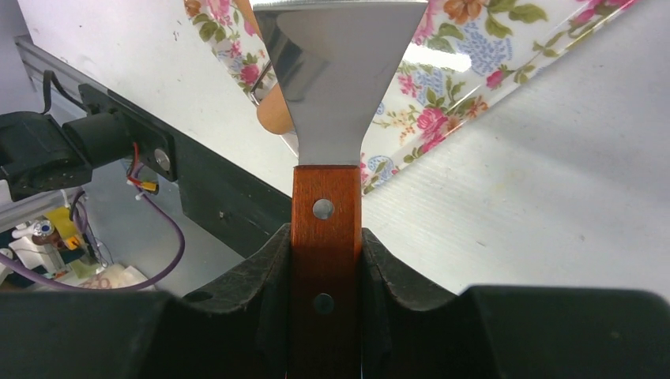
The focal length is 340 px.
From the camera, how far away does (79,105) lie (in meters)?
0.492

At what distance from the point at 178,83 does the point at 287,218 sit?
183 mm

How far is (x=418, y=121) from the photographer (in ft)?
0.718

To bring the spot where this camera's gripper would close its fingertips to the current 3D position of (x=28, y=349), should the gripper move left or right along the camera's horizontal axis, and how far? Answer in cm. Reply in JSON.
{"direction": "left", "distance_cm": 2.4}

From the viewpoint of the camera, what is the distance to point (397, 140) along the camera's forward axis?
0.766 feet

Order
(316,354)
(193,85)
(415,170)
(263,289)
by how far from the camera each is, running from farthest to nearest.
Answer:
(193,85) → (415,170) → (316,354) → (263,289)

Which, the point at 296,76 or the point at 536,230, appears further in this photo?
the point at 536,230

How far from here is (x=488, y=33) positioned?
0.573 feet

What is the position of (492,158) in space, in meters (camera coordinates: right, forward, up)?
(0.096, 0.205, 0.018)

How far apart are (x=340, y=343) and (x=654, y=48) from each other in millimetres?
177

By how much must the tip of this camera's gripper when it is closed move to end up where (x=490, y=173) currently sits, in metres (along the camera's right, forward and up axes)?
(0.100, 0.061, 0.028)

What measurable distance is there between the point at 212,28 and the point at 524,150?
0.840ft

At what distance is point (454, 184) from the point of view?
227mm

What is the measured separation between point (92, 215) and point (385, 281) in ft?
2.863

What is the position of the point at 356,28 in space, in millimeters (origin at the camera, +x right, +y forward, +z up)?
(7, 104, 49)

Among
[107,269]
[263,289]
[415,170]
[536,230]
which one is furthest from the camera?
[107,269]

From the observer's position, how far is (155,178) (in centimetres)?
48.5

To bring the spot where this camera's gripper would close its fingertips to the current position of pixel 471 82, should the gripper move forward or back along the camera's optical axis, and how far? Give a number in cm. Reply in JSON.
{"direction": "forward", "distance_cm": 4.1}

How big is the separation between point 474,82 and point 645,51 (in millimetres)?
71

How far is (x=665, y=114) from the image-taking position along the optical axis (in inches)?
5.99

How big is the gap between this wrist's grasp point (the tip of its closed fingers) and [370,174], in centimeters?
11.8

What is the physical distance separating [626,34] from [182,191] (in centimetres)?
45.2

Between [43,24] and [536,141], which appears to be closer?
[536,141]

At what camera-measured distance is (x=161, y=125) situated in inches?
16.21

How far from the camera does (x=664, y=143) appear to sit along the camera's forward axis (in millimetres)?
157

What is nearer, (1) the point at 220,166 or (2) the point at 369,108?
(2) the point at 369,108

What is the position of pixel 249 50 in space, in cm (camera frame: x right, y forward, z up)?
(-6.7, 27.5, 11.1)
